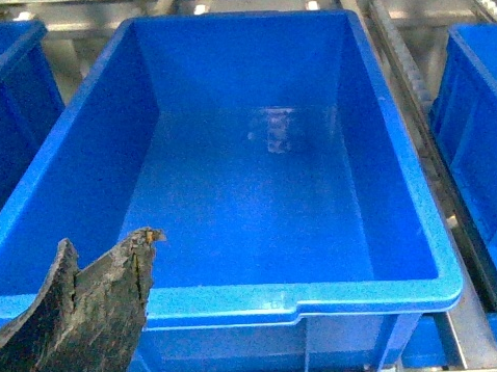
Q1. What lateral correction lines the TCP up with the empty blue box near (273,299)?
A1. 22 mm left.

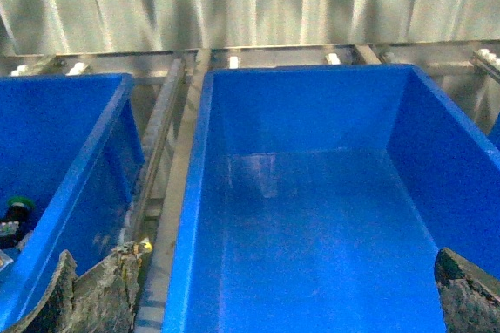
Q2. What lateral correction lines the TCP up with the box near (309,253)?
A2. 69 mm right.

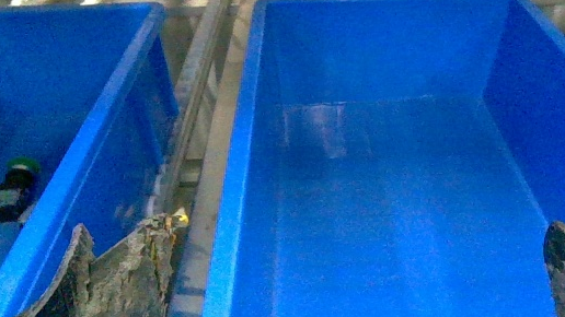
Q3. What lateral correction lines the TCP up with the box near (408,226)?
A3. 94 mm right.

